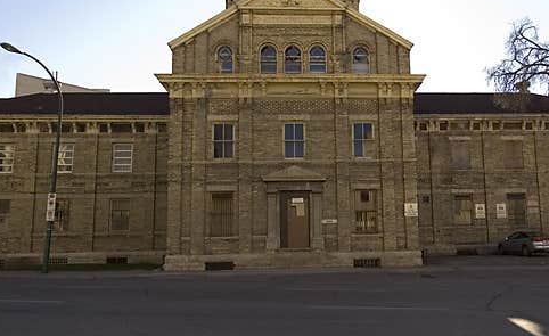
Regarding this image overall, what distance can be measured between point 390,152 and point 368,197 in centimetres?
231

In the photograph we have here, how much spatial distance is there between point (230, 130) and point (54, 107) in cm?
1327

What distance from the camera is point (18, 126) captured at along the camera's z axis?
96.6ft

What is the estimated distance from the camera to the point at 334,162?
907 inches

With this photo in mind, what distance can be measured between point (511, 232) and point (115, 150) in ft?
74.4

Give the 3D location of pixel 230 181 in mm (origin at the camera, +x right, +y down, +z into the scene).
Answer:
(-1880, 587, 23180)

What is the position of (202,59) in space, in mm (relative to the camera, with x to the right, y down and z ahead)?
(-3257, -5003, 23936)

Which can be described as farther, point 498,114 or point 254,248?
point 498,114

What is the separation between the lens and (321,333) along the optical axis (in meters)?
7.94

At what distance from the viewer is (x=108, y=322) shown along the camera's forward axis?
948 cm

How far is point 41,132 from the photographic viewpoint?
96.7 ft

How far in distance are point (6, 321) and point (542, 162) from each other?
2795 cm

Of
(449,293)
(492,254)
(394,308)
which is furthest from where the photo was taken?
(492,254)

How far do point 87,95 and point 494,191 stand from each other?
86.1ft

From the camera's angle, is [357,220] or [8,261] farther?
[8,261]

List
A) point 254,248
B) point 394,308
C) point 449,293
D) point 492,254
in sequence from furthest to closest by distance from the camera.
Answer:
point 492,254
point 254,248
point 449,293
point 394,308

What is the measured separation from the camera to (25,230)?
28687mm

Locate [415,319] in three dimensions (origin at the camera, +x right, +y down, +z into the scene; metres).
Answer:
(2.53, 2.70, 9.03)

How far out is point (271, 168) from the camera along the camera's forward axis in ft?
76.0

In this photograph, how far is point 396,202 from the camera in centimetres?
2274

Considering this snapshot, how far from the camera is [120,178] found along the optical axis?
95.1 ft

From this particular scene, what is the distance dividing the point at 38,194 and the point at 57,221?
71.8 inches

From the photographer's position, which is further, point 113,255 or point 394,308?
point 113,255
